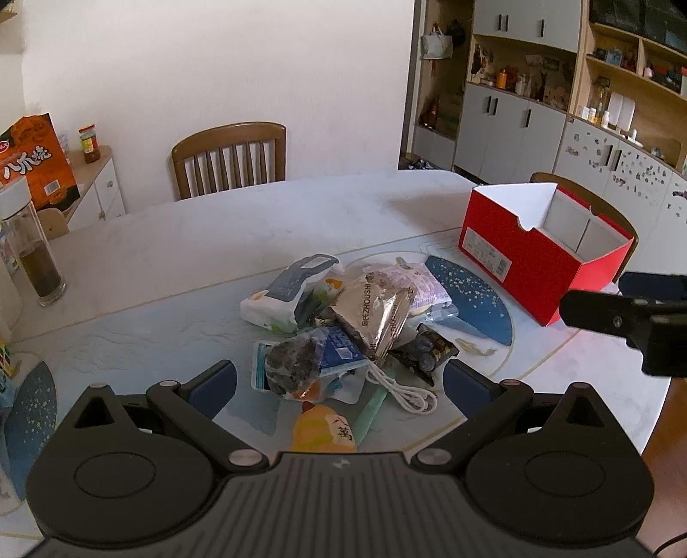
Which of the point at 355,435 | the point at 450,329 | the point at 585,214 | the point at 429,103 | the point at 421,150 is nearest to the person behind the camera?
the point at 355,435

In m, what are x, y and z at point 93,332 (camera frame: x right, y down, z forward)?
(-0.327, 0.059, 0.329)

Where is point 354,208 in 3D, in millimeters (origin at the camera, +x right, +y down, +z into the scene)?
(25, -150, 600)

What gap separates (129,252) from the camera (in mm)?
464

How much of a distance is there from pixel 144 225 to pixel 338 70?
41.12 inches

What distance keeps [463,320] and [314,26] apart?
1.232 m

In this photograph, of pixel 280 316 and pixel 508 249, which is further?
pixel 508 249

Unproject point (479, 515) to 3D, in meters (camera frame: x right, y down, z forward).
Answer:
(0.024, 0.039, 0.041)

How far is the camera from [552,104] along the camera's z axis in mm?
1694

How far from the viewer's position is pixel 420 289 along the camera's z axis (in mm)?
362

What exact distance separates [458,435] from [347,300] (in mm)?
281

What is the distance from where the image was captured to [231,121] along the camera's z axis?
1.078 metres

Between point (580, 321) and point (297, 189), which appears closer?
point (580, 321)

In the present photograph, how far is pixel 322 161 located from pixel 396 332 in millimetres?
1202

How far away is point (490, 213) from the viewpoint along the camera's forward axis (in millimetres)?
433

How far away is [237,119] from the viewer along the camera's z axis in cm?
108.6

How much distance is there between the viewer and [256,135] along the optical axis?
1109 millimetres

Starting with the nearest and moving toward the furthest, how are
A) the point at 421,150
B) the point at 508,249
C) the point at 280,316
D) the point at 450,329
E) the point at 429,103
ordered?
the point at 280,316
the point at 450,329
the point at 508,249
the point at 429,103
the point at 421,150

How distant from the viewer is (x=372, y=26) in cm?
102.9

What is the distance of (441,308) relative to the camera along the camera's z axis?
0.375 m

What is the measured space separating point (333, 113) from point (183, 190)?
70.1 centimetres

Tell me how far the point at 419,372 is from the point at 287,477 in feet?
0.876
